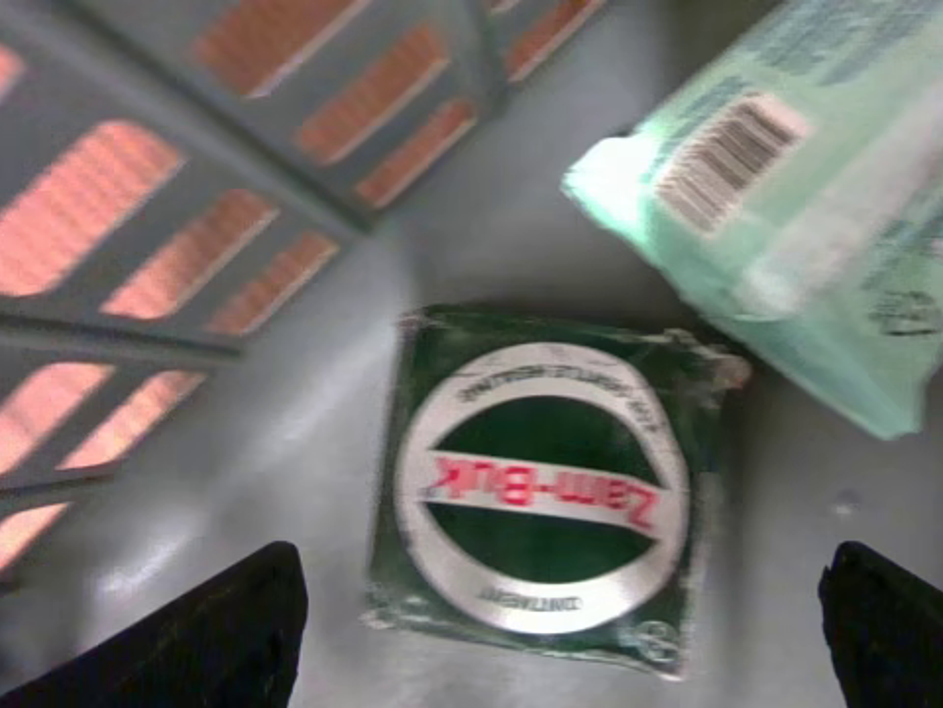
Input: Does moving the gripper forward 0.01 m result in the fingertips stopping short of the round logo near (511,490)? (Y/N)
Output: Y
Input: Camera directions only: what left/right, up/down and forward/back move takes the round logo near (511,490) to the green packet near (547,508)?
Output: 0.007 m to the right, 0.003 m down and 0.000 m back
